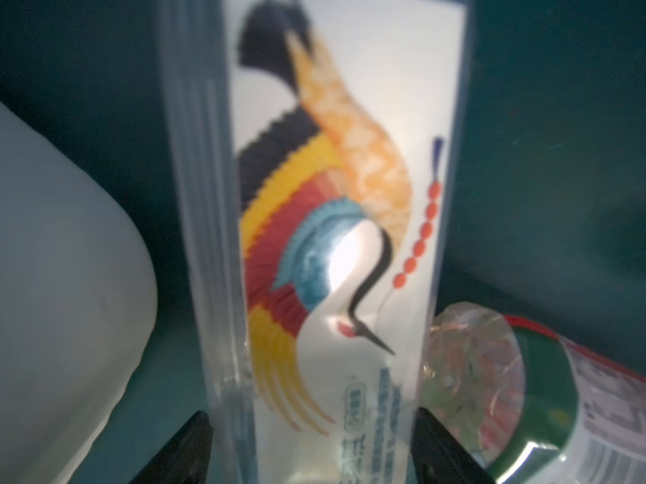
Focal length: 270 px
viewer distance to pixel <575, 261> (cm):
12.9
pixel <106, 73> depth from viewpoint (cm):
9.9
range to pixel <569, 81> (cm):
11.2
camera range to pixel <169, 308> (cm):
11.8
